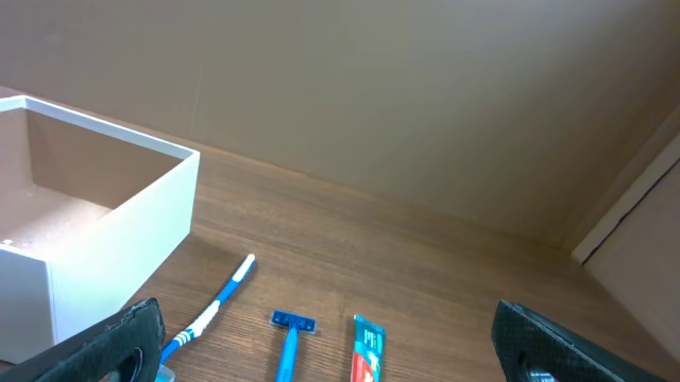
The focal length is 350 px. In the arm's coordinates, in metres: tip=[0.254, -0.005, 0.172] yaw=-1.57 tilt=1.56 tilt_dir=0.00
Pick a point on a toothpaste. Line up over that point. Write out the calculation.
Toothpaste: pixel (369, 333)
Going straight down, the gripper lands: below the image
Offset right in the image ≈ 0.086 m
Offset up in the image ≈ 0.166 m
Image right, in the arm's axes = (cos(yaw), sin(yaw)) = (cos(-1.57), sin(-1.57)) = (0.001, -1.000)
Image up, in the arm's axes = (-sin(yaw), cos(yaw)) = (1.000, 0.001)
Move = offset right × image right + offset up × image up = 0.086 × (0.001, -1.000) + 0.166 × (1.000, 0.001) = (0.166, -0.086) m
New position = tip + move = (0.254, -0.005) + (0.166, -0.086) = (0.420, -0.091) m
Distance to move = √(0.166² + (-0.086)²) = 0.187 m
Lined up already (within 0.02 m)? 0.187 ≥ 0.02, so no
